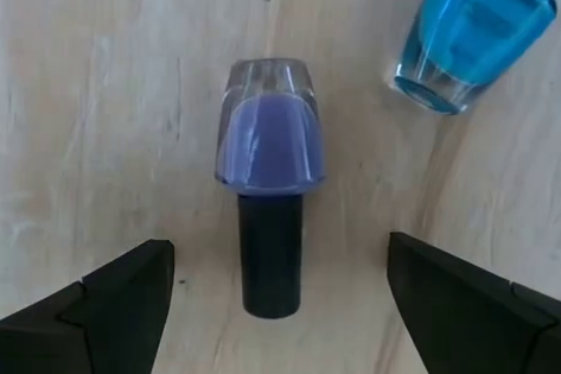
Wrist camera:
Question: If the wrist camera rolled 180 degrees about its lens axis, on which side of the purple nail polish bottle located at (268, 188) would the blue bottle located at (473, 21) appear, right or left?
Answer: left

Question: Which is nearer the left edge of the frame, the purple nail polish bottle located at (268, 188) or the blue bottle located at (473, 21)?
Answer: the purple nail polish bottle

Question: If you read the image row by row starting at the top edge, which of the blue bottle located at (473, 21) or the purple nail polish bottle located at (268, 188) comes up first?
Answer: the blue bottle

